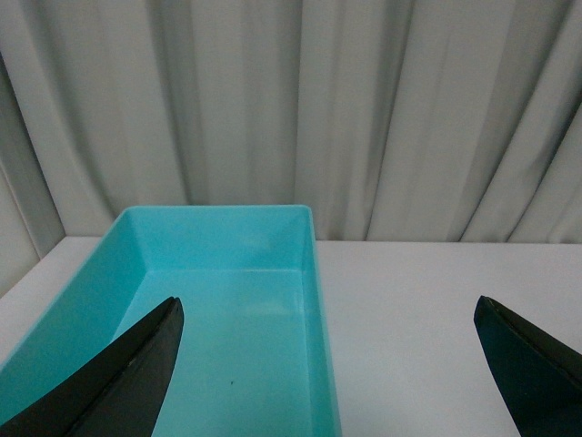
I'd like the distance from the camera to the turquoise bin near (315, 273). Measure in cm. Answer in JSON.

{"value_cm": 36.0}

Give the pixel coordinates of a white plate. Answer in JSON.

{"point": null}

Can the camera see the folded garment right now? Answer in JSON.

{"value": false}

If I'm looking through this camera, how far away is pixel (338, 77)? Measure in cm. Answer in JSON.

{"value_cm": 45.0}

